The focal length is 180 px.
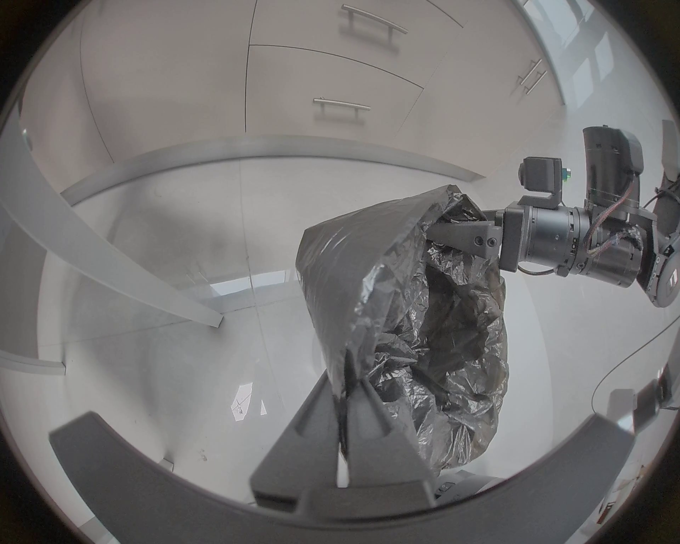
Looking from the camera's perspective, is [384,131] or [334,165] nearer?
[384,131]

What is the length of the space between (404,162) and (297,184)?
0.493m

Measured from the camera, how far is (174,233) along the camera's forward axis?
1.110ft

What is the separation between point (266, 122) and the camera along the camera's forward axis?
0.361 meters

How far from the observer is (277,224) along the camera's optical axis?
430 millimetres

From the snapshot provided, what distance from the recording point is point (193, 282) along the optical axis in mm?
320

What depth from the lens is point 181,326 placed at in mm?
278

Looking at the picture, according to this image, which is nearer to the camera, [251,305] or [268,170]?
[251,305]

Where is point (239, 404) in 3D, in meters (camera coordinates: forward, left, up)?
(0.260, 0.182, -0.241)

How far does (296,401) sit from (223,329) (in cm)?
19.4

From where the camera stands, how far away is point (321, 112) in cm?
38.0

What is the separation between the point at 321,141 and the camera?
0.491 meters

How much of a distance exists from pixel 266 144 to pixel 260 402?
64.0cm

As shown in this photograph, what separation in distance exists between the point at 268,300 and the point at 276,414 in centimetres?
22.2

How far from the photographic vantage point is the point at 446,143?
22.28 inches

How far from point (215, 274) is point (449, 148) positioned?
91.3 centimetres

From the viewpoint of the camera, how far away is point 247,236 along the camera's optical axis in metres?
0.395

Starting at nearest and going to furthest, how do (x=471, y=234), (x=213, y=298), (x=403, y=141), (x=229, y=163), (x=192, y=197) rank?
(x=471, y=234)
(x=213, y=298)
(x=192, y=197)
(x=229, y=163)
(x=403, y=141)

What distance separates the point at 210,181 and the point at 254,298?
1.218 feet

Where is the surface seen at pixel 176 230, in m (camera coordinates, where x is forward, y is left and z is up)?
(0.342, 0.393, 0.098)

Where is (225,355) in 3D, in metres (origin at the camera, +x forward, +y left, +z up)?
(0.289, 0.213, -0.156)

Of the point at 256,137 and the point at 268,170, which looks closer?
the point at 256,137

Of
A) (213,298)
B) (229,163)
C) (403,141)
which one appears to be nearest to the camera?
(213,298)
